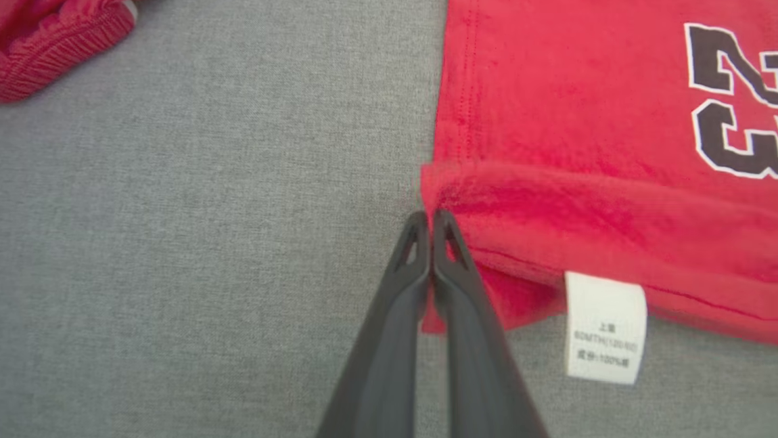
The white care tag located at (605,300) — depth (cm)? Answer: 11.0cm, roughly.
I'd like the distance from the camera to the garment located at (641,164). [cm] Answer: Its depth is about 17.4cm.
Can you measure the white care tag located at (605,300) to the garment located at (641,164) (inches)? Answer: roughly 3.9in
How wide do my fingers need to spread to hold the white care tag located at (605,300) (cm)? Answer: Around 2.6cm, I'd say.
